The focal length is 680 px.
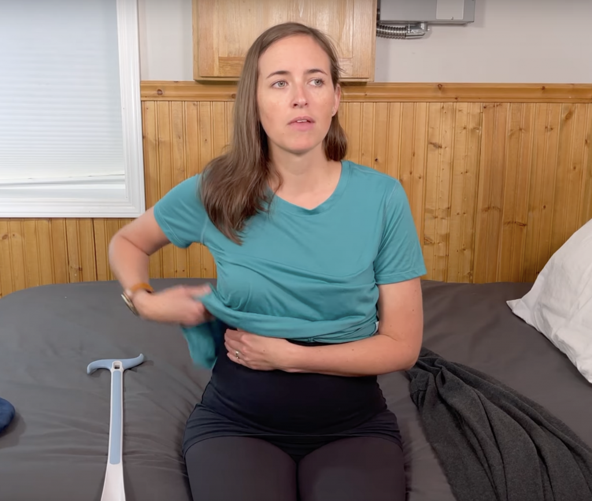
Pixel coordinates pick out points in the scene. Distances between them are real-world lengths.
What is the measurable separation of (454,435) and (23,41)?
2286mm

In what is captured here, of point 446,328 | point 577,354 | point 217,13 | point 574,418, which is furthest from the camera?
point 217,13

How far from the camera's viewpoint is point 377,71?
8.74ft

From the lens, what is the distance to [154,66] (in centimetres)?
263

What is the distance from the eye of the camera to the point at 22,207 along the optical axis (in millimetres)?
2742

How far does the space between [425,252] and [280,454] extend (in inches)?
69.9

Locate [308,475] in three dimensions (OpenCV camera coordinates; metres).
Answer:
(0.02, 0.38, 1.13)

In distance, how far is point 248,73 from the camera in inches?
52.2

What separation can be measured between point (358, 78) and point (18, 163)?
1.45 m

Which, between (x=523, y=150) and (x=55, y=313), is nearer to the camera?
(x=55, y=313)

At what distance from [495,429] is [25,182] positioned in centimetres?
225

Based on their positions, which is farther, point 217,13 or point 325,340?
point 217,13

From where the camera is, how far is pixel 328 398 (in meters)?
1.23

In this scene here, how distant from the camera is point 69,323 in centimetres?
199

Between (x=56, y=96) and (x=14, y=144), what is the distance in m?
0.27

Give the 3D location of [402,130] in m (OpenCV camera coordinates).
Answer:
(0.42, -0.48, 2.70)

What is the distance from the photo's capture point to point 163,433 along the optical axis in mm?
1382

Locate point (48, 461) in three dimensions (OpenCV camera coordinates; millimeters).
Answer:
(-454, 388, 1242)

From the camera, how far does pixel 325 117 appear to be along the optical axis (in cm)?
130

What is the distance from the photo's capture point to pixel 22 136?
9.16 ft

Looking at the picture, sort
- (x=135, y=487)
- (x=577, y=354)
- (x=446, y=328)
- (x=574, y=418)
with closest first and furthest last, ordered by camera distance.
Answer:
1. (x=135, y=487)
2. (x=574, y=418)
3. (x=577, y=354)
4. (x=446, y=328)

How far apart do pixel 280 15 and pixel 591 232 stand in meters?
1.35
